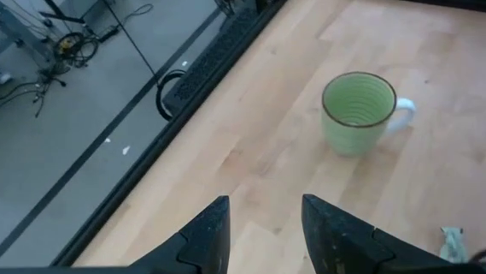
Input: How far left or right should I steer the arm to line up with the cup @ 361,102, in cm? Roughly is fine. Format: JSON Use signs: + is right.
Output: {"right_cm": 16}
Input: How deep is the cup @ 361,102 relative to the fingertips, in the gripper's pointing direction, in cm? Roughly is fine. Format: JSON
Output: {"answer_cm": 28}
